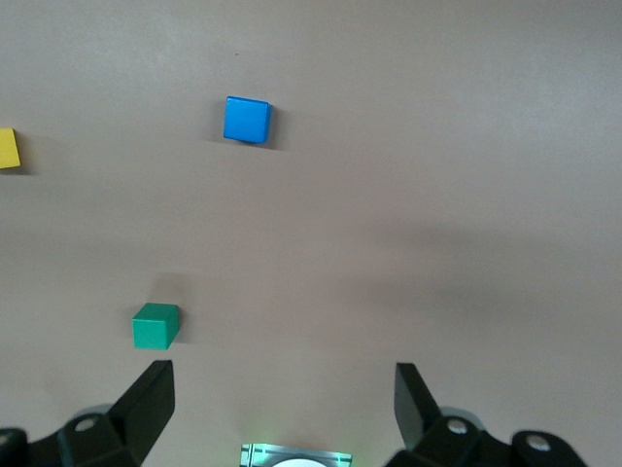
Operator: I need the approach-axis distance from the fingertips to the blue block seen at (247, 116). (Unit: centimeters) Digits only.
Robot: 31.2
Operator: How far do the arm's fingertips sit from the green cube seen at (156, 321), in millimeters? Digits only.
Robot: 433
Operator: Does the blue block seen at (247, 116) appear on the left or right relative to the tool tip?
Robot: left
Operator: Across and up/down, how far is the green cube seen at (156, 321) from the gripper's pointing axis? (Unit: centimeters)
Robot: left by 21.0 and down by 10.6
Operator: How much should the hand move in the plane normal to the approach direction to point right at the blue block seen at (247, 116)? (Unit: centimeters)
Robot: left by 6.6 and up by 16.8
